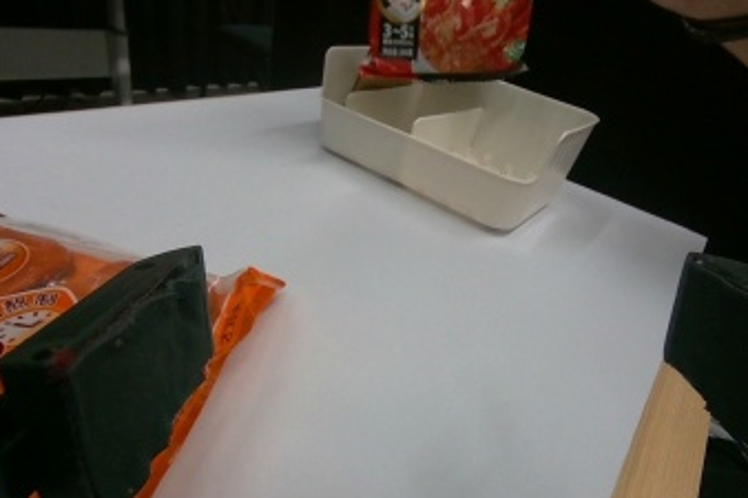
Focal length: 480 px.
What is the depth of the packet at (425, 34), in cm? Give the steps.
Real size ≈ 14.0 cm
Opposite edges: (370, 34), (527, 34)
Size in pixels = 527 - 370 = 157 px
Distance from the camera = focal length × real size / size in pixels = 480 × 14.0 / 157 = 42.8 cm
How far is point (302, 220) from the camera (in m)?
0.352
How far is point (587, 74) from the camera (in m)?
0.635
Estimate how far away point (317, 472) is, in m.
0.190
